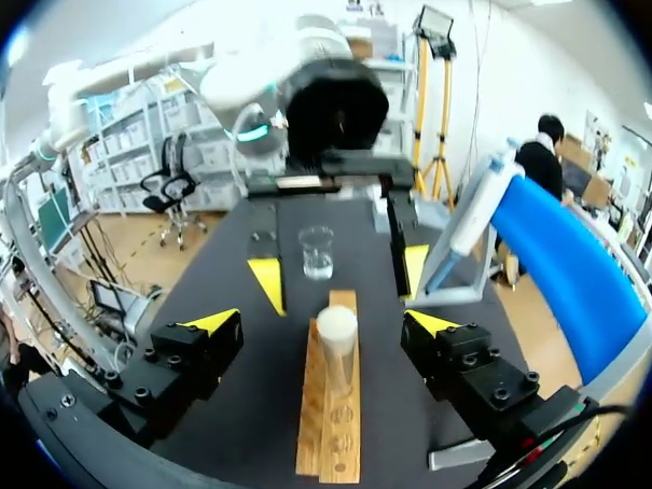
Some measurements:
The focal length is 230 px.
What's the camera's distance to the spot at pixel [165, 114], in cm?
157.5
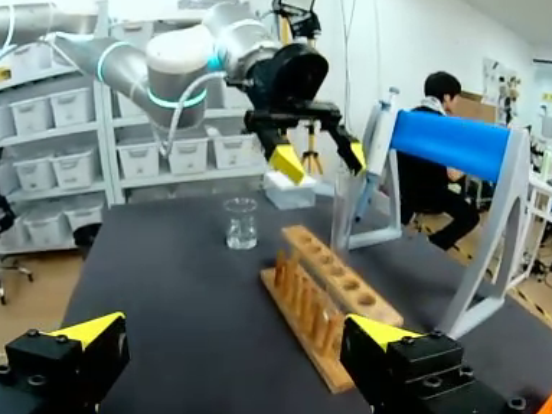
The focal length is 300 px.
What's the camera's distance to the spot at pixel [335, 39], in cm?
248.5
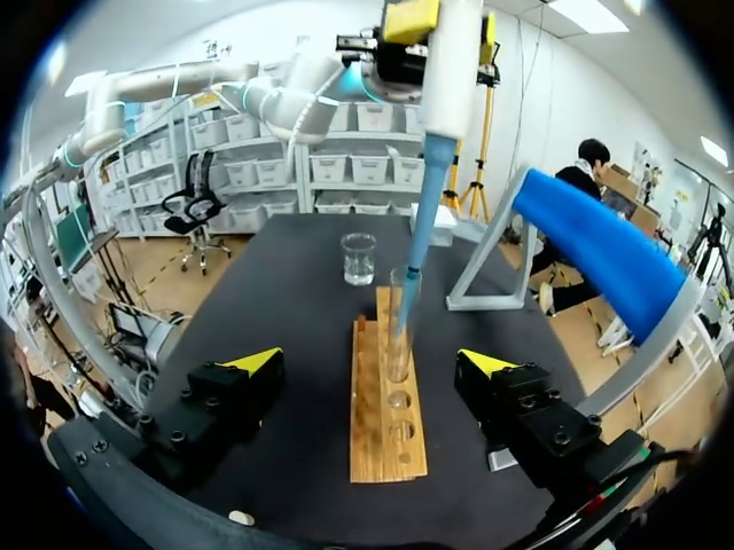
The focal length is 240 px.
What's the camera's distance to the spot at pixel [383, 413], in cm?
18.6
